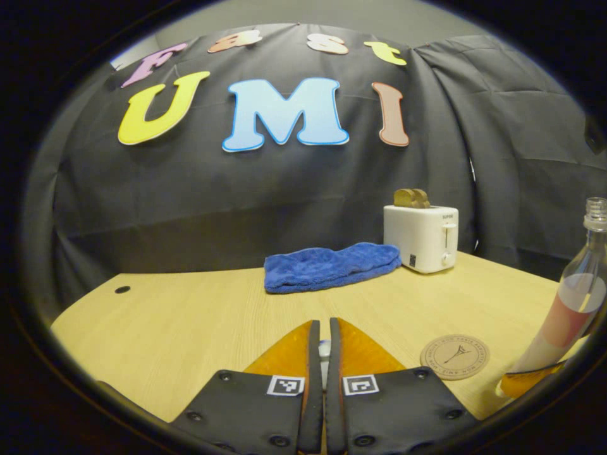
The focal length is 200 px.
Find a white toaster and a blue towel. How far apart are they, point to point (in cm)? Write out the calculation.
White toaster: at (419, 228), depth ≈ 40.8 cm
Blue towel: at (312, 269), depth ≈ 46.1 cm
Gap in the image plane ≈ 25.9 cm
Depth gap = 46.1 - 40.8 = 5.3 cm
Distance = sqrt(gap in the image plane^2 + depth gap^2) = sqrt(25.9^2 + 5.3^2) = 26.4 cm
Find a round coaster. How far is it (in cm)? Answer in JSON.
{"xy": [456, 352], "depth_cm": 16.2}
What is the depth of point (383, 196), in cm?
61.8
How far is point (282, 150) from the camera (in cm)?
50.8
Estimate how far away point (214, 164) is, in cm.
46.5
